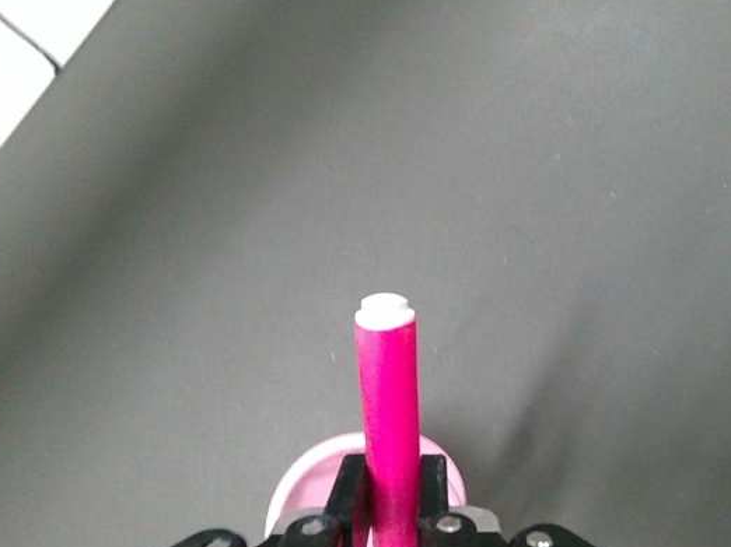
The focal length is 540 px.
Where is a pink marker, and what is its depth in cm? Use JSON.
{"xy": [387, 321], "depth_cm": 12.2}
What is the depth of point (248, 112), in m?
0.389
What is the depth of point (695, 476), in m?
0.310
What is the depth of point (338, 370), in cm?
34.4
